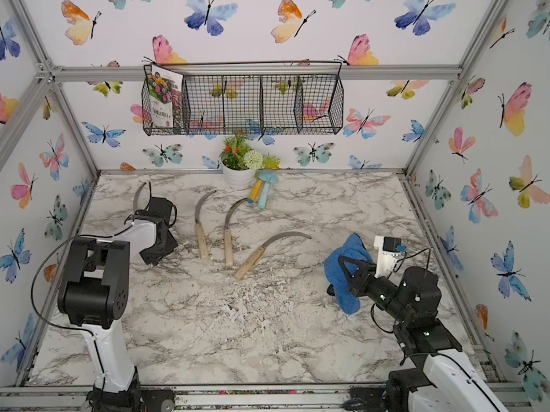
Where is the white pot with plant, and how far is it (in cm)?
(241, 164), 107.1 cm
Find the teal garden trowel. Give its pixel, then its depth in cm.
(268, 175), 119.1 cm
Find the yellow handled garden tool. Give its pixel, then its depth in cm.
(255, 190), 115.4 cm
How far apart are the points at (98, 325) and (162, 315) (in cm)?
37.2
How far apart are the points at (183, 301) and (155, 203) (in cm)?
29.0
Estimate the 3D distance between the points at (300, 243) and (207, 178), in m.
0.424
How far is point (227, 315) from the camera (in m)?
0.895
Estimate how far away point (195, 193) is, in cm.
117.2
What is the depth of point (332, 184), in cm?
119.8
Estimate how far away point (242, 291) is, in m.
0.934
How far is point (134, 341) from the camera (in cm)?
85.1
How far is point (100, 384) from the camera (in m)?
0.624
